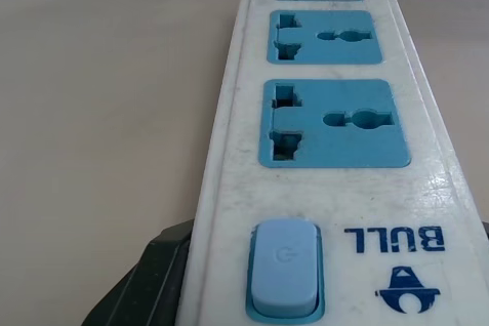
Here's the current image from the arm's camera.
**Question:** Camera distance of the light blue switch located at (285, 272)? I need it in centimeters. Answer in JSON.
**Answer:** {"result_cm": 6.6}

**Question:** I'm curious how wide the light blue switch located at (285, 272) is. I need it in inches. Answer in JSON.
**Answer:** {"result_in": 0.4}

